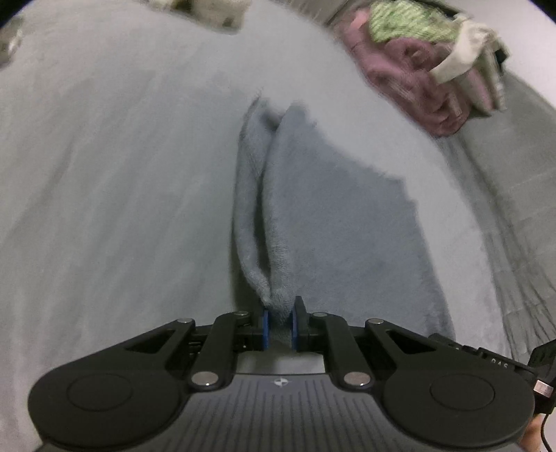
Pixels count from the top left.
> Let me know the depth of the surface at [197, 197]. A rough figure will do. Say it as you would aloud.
Twenty centimetres
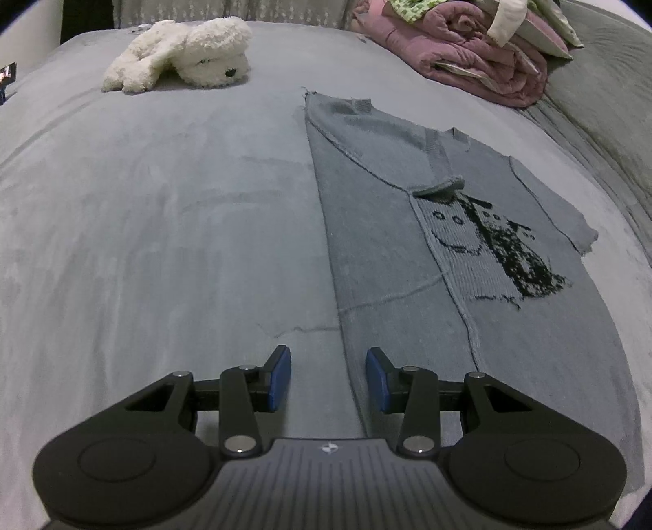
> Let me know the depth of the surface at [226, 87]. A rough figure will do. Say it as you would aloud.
Thirty-nine centimetres
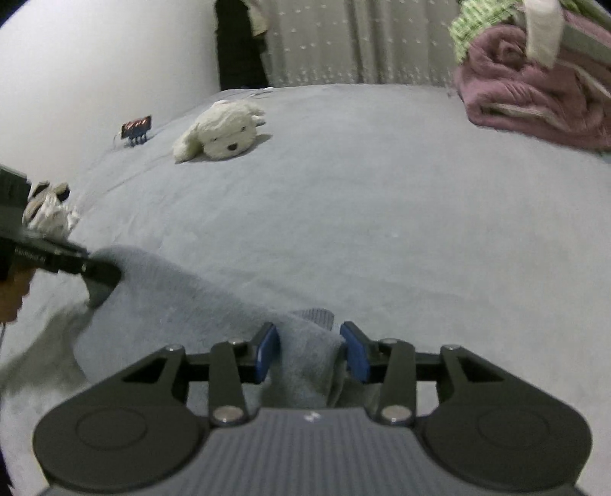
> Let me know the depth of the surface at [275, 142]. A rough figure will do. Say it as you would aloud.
Sixty-one centimetres
